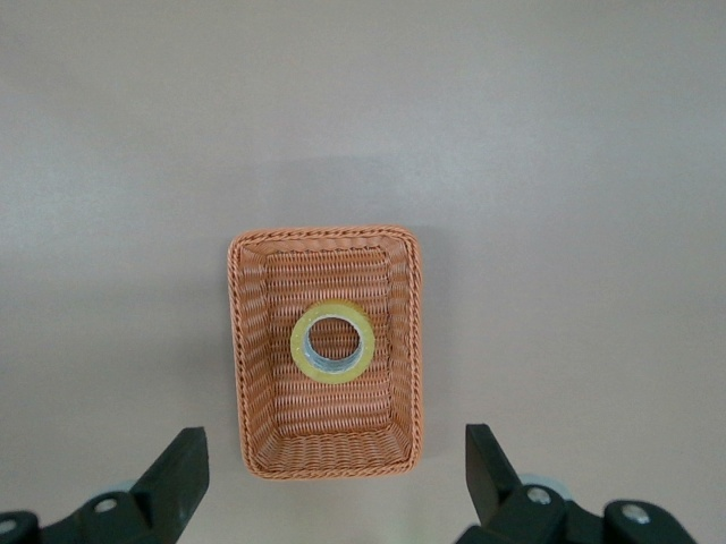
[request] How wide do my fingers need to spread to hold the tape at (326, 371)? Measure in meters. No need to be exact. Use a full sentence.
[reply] The real width of the tape at (326, 371) is roughly 0.11 meters.
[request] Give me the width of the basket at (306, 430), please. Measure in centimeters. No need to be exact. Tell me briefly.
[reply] The width of the basket at (306, 430) is 24 centimeters.
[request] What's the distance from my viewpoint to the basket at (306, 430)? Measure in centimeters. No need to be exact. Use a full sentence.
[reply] The basket at (306, 430) appears at a camera distance of 65 centimeters.
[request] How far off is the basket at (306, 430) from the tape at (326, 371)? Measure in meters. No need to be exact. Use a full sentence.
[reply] In the real scene, the tape at (326, 371) and the basket at (306, 430) are separated by 0.12 meters, point to point.
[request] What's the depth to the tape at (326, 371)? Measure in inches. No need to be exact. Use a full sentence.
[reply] The tape at (326, 371) lies at roughly 23 inches from the camera.
